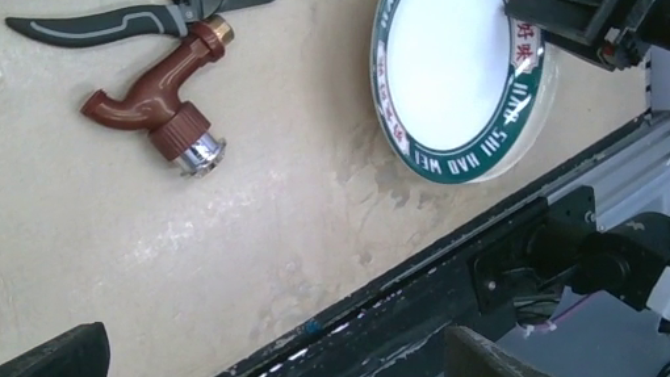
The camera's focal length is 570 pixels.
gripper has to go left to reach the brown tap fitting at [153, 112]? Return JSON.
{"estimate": true}
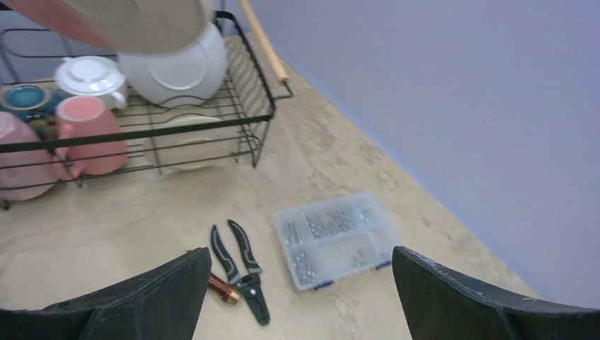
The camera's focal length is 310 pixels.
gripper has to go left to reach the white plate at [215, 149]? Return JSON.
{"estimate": true}
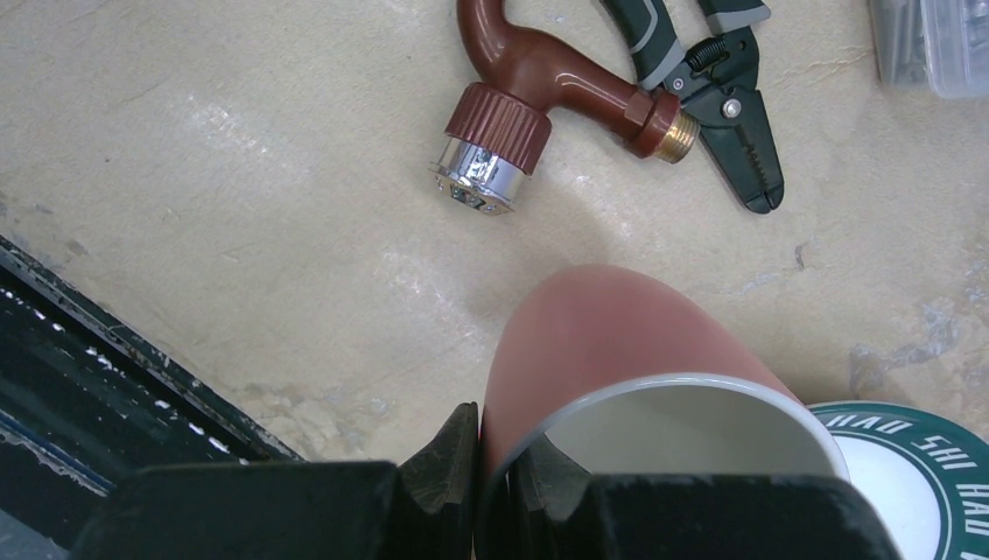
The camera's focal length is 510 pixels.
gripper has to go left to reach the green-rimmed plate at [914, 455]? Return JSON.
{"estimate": false}
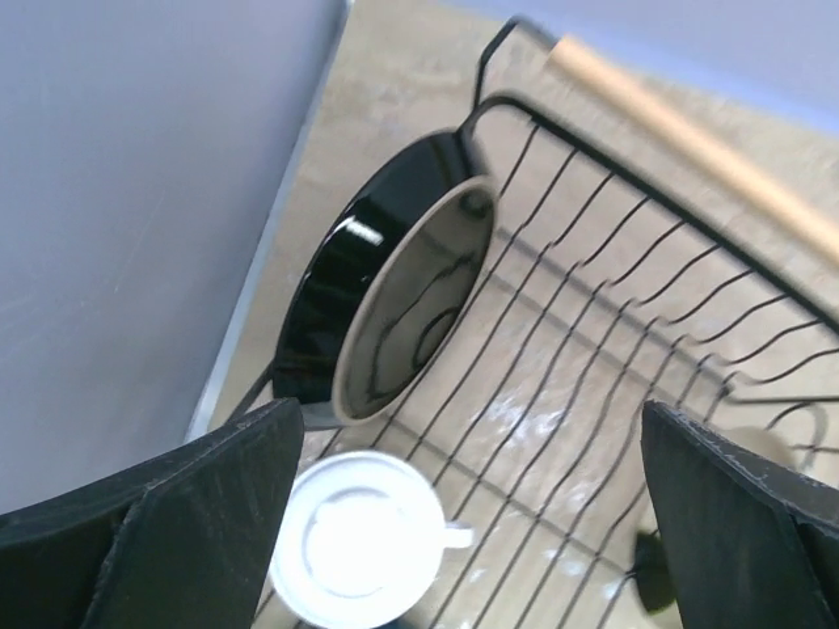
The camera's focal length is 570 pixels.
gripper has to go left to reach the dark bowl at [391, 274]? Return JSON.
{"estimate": true}
